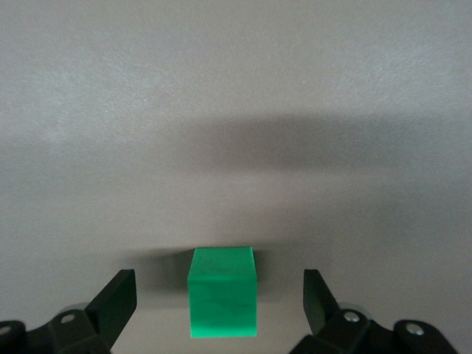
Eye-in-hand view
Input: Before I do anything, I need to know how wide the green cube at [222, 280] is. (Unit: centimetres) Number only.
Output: 3.2
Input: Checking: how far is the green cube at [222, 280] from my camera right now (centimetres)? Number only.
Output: 13.5
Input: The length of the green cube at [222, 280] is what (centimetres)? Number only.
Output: 4.5
